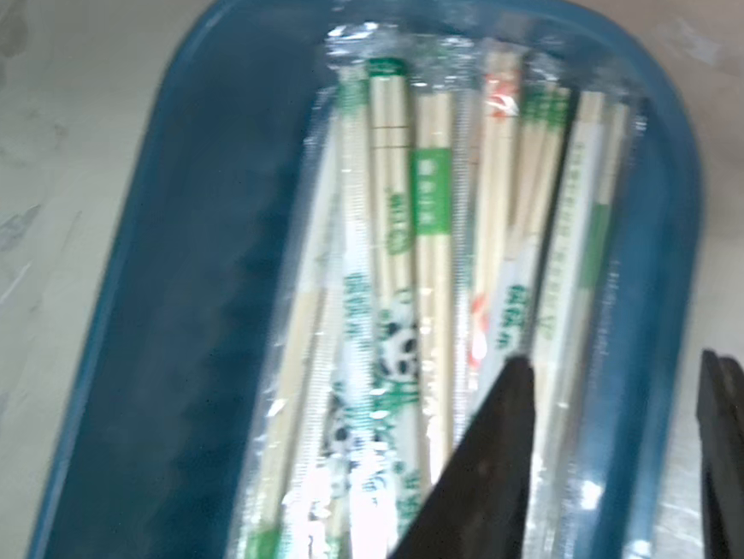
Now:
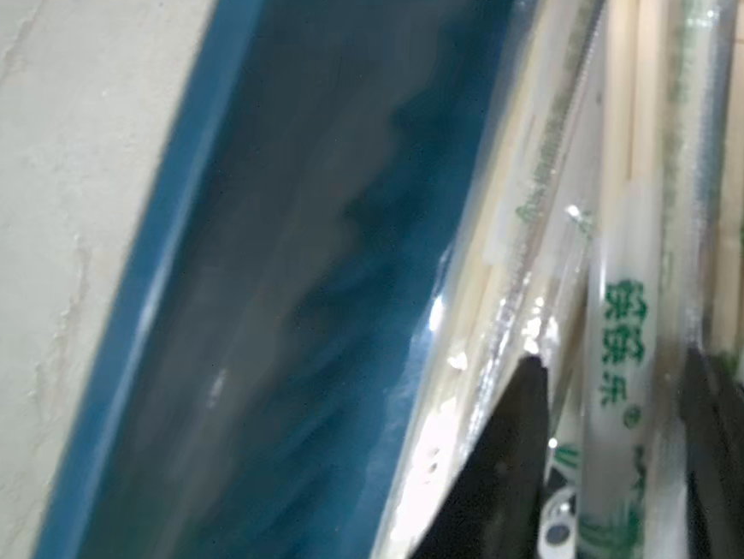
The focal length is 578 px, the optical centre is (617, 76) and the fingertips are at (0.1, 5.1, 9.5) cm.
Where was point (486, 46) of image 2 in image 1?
[298, 177]
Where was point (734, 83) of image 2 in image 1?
[376, 168]
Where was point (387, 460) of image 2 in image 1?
[259, 429]
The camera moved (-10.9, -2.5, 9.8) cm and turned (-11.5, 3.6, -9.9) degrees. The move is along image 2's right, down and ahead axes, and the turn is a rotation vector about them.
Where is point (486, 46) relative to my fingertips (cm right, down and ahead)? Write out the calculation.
Match in image 1: (298, 177)
Lens distortion: small
With the camera's turn undone = (298, 177) rotated by (11.5, -3.6, 9.9) degrees = (248, 1)
Disparity in x = 248 - 486 = -238 px
Pixels from centre = 248 - 617 = -369 px
Depth = (focal length · move right - pixels from centre · move ahead) / disparity = (578 · (-10.9) - (-369) · 9.8) / (-238) = (-6300.2 - (-3616.2)) / (-238) = -2684 / (-238) = 11.3 cm
Right of the camera = (x - centre x) · depth / focal length = (486 - 617) · 11.3 / 578 = -2.6 cm
Down from the camera = (y - centre y) · depth / focal length = (46 - 76) · 11.3 / 578 = -0.6 cm
Offset = (right, down, depth) - fingertips = (-2.6, -0.6, 11.3) - (0.1, 5.1, 9.5) = (-2.7, -5.7, 1.8) cm
Is that point where the fingertips would close? no
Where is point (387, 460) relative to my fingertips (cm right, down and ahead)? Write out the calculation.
Match in image 1: (259, 429)
Lens distortion: small
With the camera's turn undone = (259, 429) rotated by (11.5, -3.6, 9.9) degrees = (196, 233)
Disparity in y = 233 - 460 = -227 px
Pixels from centre = 233 - 76 = 157 px
Depth = (focal length · move down - pixels from centre · move ahead) / disparity = (578 · (-2.5) - 157 · 9.8) / (-227) = (-1445 - 1538.6) / (-227) = -2983.6 / (-227) = 13.1 cm
Right of the camera ≈ -5.2 cm
Down from the camera ≈ 8.1 cm
Offset = (right, down, depth) - fingertips = (-5.2, 8.1, 13.1) - (0.1, 5.1, 9.5) = (-5.3, 3.0, 3.6) cm
Is that point where the fingertips would close? no
